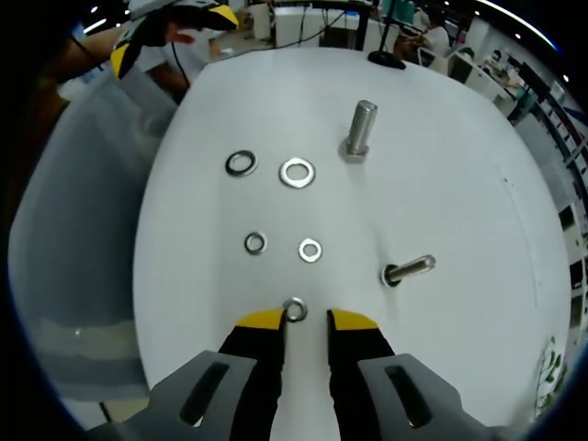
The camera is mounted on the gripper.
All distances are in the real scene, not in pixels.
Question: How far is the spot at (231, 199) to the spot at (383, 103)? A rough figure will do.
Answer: 11 inches

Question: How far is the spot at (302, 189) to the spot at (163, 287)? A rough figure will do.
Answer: 6 inches

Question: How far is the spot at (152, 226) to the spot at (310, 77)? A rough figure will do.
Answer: 13 inches

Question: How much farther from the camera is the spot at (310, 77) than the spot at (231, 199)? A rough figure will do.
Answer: 4 inches

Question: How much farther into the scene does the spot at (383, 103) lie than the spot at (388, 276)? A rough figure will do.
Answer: 4 inches

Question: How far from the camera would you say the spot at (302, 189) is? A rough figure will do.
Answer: 7 inches

